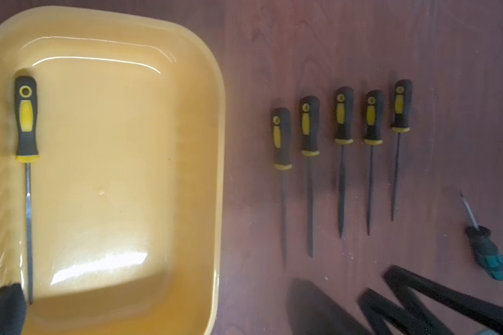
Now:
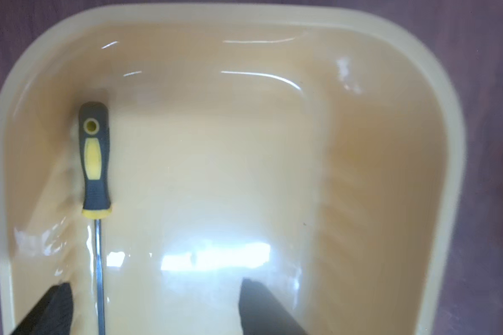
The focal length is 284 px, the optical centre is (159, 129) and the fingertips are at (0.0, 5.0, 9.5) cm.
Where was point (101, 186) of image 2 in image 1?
[32, 137]
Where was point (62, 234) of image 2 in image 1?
[0, 179]
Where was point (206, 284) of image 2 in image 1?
[110, 210]
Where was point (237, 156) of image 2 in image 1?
[125, 115]
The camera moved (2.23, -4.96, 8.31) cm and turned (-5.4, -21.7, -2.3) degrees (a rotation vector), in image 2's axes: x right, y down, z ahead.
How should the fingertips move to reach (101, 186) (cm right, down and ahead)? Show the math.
Same point in image 1: (32, 137)
Lens distortion: small
With the camera's turn undone = (32, 137) rotated by (5.4, 21.7, 2.3) degrees = (147, 108)
Parallax in y = 108 - 186 = -78 px
Pixels from centre = 108 - 129 = -21 px
Depth = (focal length * move down - pixels from centre * move ahead) / parallax = (284 * (-4.96) - (-21) * 8.31) / (-78) = (-1408.64 - (-174.51)) / (-78) = -1234.13 / (-78) = 15.8 cm
Right of the camera ≈ -3.2 cm
Down from the camera ≈ 3.0 cm
From the fingertips = (right, down, depth) - fingertips = (-3.2, 3.0, 15.8) - (0.0, 5.0, 9.5) = (-3.2, -2.0, 6.3) cm
Between the fingers? no
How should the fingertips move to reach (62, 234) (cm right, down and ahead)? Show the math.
Same point in image 1: (0, 179)
Lens distortion: small
With the camera's turn undone = (0, 179) rotated by (5.4, 21.7, 2.3) degrees = (121, 144)
Parallax in y = 144 - 234 = -90 px
Pixels from centre = 144 - 129 = 15 px
Depth = (focal length * move down - pixels from centre * move ahead) / parallax = (284 * (-4.96) - 15 * 8.31) / (-90) = (-1408.64 - 124.65) / (-90) = -1533.29 / (-90) = 17.0 cm
Right of the camera ≈ -5.8 cm
Down from the camera ≈ 5.9 cm
From the fingertips = (right, down, depth) - fingertips = (-5.8, 5.9, 17.0) - (0.0, 5.0, 9.5) = (-5.8, 0.9, 7.5) cm
Between the fingers? no
